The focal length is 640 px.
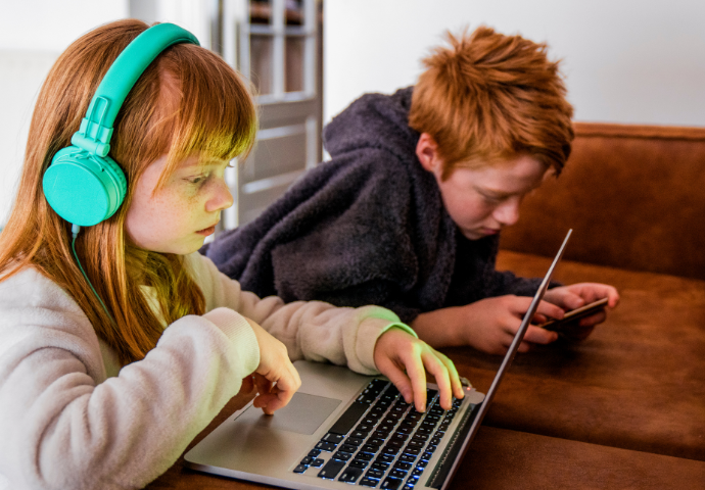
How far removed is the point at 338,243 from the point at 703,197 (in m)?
0.98

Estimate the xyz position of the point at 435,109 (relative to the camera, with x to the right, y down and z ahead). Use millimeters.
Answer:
(145, -236, 1123)

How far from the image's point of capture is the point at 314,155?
12.2 feet

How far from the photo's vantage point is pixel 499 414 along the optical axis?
0.75 m

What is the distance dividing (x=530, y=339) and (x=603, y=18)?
1.19m

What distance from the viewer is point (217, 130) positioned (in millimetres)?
648

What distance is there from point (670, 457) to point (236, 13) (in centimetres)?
267

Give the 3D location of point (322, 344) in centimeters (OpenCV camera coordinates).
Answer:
(-4, 12, 81)

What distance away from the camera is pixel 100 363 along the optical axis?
0.59 metres

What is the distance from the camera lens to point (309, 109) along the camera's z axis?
3.62 meters

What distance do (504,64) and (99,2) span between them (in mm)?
1405

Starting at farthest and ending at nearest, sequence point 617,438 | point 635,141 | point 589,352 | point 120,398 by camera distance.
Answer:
point 635,141
point 589,352
point 617,438
point 120,398

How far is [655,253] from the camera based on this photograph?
1.57 metres

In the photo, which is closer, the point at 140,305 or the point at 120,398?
the point at 120,398

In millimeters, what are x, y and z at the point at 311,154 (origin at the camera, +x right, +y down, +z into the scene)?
(-240, -525, 3742)

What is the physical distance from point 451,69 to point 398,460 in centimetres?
76

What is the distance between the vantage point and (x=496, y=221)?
112 centimetres

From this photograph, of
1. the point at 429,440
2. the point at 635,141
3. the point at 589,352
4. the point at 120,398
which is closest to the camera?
the point at 120,398

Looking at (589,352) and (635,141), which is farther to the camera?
(635,141)

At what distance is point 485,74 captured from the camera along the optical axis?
3.58ft

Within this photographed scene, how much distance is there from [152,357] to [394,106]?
78 cm

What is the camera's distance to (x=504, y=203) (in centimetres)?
110
